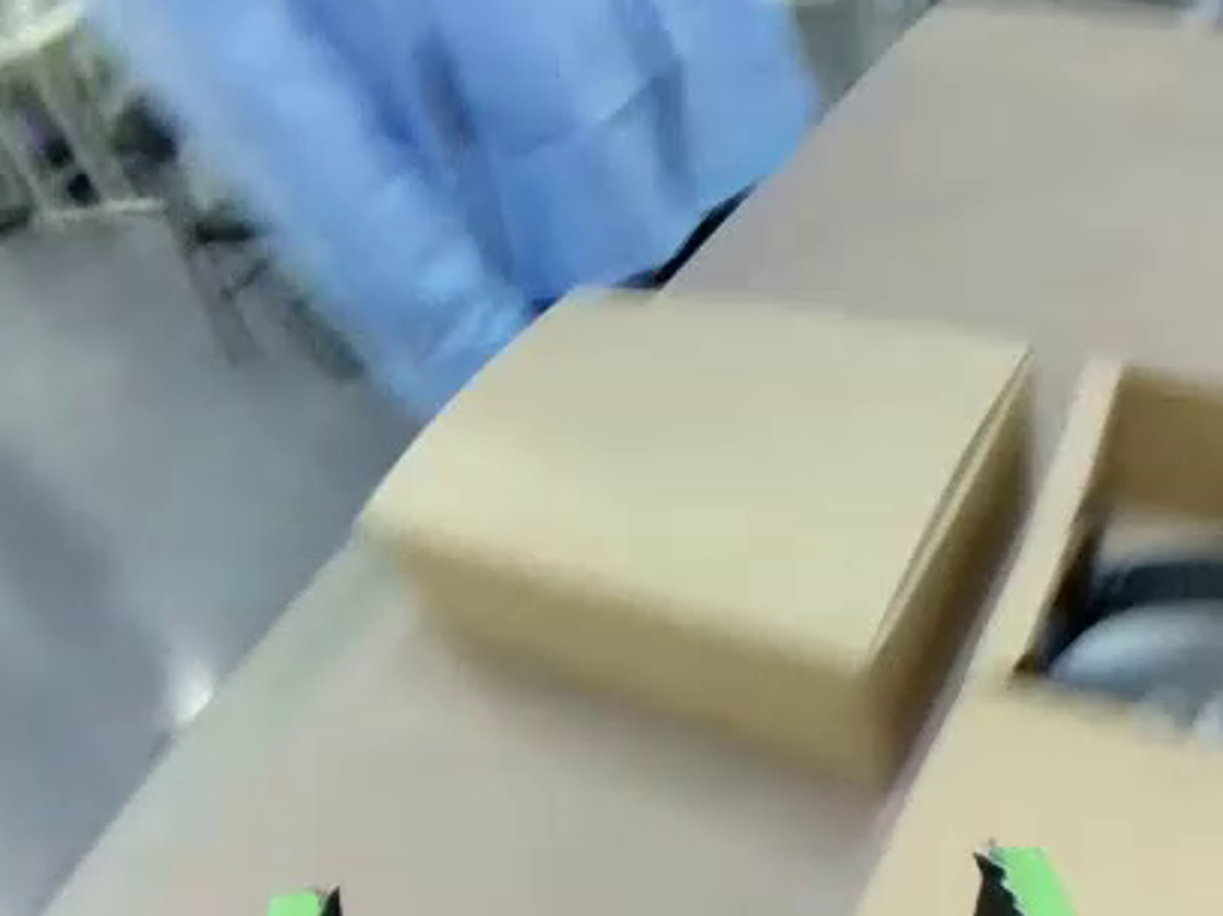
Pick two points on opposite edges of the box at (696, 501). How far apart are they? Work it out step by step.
True span ≈ 18.7 cm
Opposite edges: (626, 694), (768, 308)
Span in the image = √((768 − 626)² + (694 − 308)²) = 411 px
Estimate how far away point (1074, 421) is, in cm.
39.4
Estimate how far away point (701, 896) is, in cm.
40.5
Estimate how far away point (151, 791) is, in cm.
52.0
